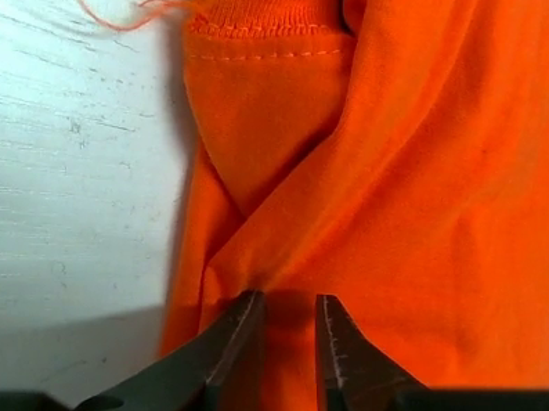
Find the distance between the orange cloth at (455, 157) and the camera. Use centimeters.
16cm
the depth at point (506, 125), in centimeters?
17cm
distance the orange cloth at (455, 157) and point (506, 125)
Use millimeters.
26mm
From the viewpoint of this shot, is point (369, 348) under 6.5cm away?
no
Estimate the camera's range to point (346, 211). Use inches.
6in
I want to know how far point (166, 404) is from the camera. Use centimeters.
7cm
